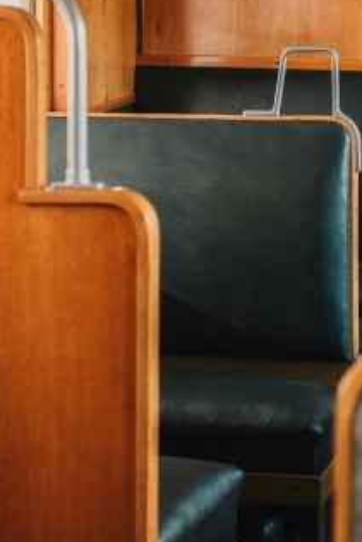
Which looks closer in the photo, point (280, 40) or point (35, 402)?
point (35, 402)

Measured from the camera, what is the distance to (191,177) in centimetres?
466

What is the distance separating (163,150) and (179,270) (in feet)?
0.98

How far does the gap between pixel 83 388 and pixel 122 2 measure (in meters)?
4.00

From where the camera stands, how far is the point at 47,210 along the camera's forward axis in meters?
3.16

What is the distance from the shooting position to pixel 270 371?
15.2ft

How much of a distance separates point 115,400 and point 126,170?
1648mm

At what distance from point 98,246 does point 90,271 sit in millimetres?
46

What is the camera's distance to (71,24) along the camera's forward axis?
3.09 metres

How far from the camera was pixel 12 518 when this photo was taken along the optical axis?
3.20 meters

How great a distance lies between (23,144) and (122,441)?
52 cm

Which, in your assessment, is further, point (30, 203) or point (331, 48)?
point (331, 48)

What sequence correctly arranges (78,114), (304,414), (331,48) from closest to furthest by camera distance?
(78,114) < (304,414) < (331,48)

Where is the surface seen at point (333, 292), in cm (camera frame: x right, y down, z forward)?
(37, 5, 456)

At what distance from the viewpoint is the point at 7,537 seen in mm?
3198

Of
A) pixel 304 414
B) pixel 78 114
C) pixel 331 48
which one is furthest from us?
pixel 331 48

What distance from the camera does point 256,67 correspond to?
6.73 meters

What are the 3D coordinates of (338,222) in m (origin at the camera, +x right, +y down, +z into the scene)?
(0.38, -0.12, 4.57)

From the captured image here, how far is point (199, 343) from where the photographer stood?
15.4 ft

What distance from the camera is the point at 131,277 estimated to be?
10.2 ft

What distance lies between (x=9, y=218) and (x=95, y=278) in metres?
0.18

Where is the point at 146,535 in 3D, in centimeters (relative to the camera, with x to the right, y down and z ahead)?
(-6, 43, 312)
